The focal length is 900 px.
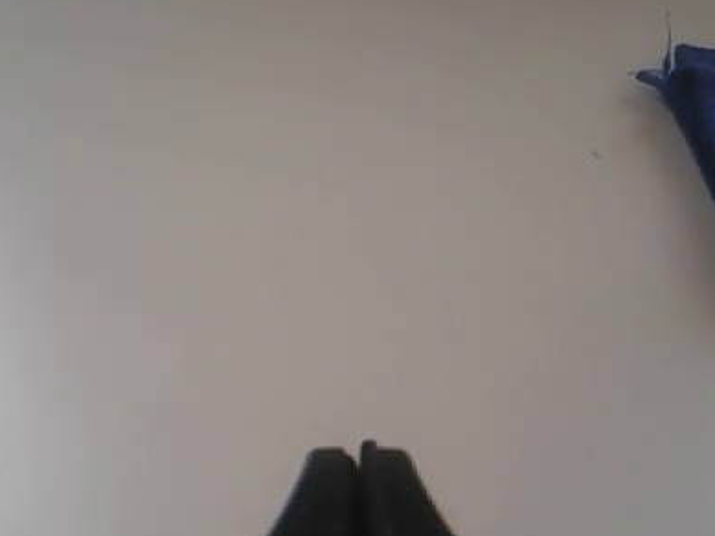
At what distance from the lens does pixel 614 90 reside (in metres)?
0.459

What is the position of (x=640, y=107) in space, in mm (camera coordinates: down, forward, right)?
(-79, 448, 139)

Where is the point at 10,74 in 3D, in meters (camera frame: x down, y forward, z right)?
(-0.101, 0.471, -0.180)

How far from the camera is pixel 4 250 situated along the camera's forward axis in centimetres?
36.1

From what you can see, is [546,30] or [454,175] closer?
[454,175]

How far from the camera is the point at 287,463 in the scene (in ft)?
0.923

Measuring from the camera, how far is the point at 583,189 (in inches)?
15.58

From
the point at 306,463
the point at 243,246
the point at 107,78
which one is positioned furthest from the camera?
the point at 107,78

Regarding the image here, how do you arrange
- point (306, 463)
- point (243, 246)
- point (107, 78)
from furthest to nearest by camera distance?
point (107, 78), point (243, 246), point (306, 463)

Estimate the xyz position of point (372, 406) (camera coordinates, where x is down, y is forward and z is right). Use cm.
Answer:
(4.6, 30.0, 0.5)

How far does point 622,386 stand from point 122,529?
6.64 inches

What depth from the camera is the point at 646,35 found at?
19.70 inches

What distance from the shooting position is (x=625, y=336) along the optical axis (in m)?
0.328

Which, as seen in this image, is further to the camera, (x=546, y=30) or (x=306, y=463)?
(x=546, y=30)

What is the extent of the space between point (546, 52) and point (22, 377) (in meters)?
0.319

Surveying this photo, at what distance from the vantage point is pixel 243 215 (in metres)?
0.380

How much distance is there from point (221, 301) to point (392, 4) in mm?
264

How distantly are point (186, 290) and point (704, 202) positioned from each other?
22.1cm

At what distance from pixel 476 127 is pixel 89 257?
190 millimetres

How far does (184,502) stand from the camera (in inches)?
10.64

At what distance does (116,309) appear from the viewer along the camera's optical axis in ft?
1.099

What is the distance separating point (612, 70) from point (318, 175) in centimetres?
17.6

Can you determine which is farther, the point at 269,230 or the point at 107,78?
the point at 107,78
